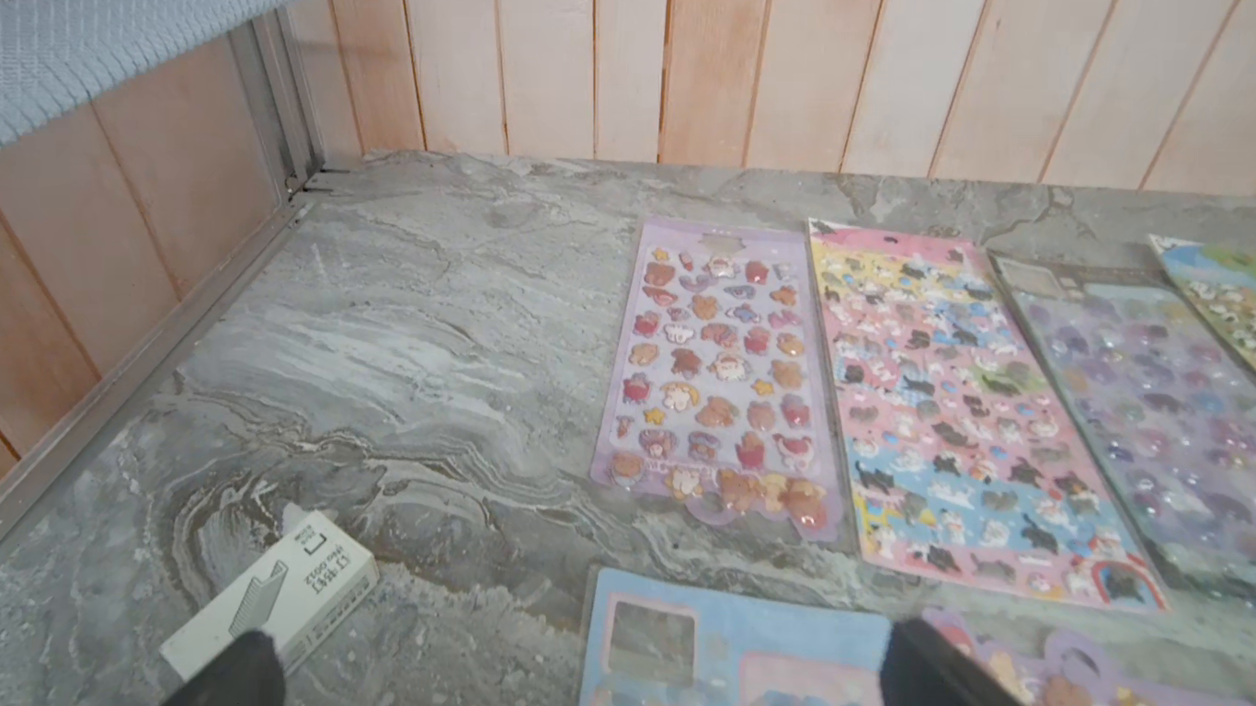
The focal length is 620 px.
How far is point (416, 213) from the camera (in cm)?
40.1
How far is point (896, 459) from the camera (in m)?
0.244
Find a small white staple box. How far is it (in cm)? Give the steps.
Position in the image: (308, 581)
Endpoints: (240, 576), (309, 652)
Size in pixels = sqrt((309 - 240)^2 + (652 - 576)^2) = 103 px
Actual size ≈ 3.3 cm
Depth = focal length * actual size / size in pixels = 620 * 3.3 / 103 = 19.9 cm
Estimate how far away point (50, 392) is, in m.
0.321
